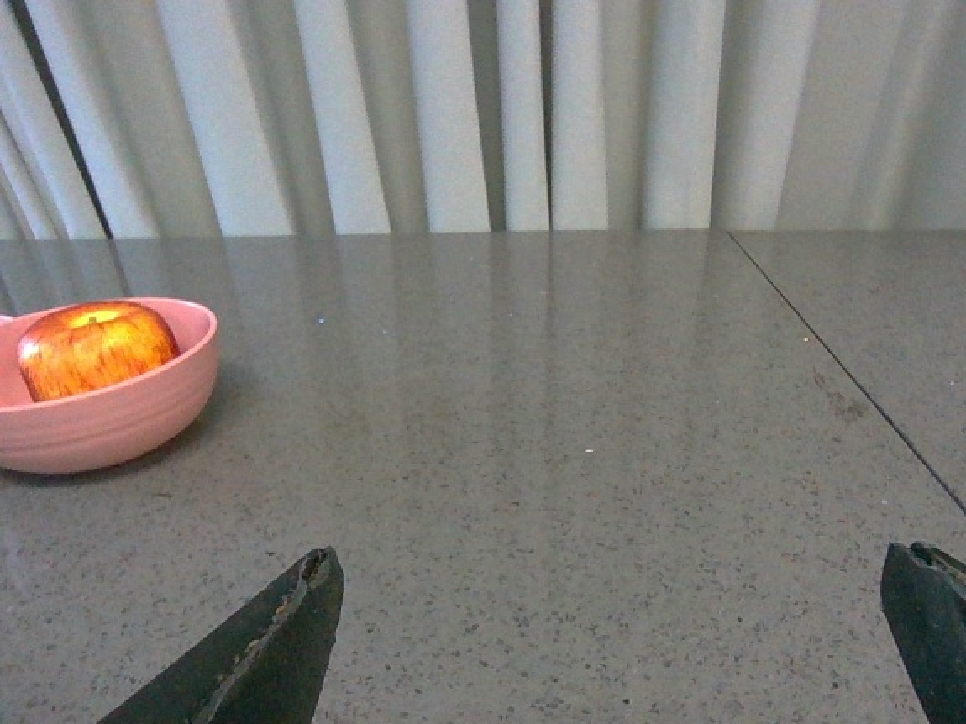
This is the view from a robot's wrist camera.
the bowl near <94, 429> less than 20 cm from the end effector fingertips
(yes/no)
no
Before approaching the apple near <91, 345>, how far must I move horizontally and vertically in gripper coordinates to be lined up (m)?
0.233 to the left, 0.068 down
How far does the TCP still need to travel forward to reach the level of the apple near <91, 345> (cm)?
22.7
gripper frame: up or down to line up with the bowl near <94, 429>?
down
